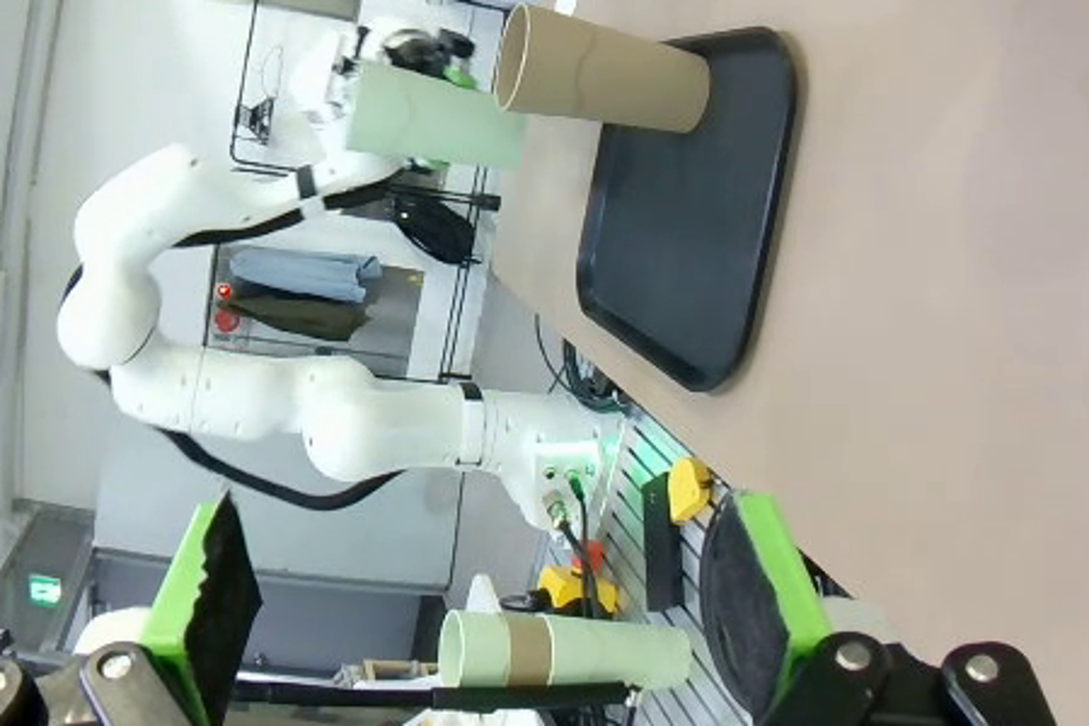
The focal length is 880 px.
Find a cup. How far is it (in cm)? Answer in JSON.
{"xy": [567, 66], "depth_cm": 63.0}
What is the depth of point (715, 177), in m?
0.64
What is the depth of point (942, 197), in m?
0.40
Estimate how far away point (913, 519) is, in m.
0.39
